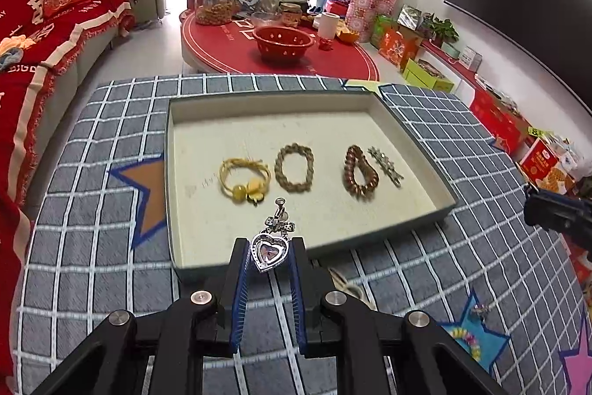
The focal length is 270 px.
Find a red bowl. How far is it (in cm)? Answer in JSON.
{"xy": [273, 48], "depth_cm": 68.6}
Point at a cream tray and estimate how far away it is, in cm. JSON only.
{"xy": [214, 129], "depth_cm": 32.1}
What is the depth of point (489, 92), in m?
1.266
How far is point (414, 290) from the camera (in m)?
0.211
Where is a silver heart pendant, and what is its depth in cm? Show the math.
Location: (268, 249)
Edge pixels: (262, 232), (277, 266)
Apparent size = √((277 − 262)² + (266 − 232)²) = 37 px
Physical size ≈ 1.9 cm
Depth = focal length × physical size / apparent size = 270 × 1.9 / 37 = 13.9 cm
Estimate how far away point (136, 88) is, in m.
0.372
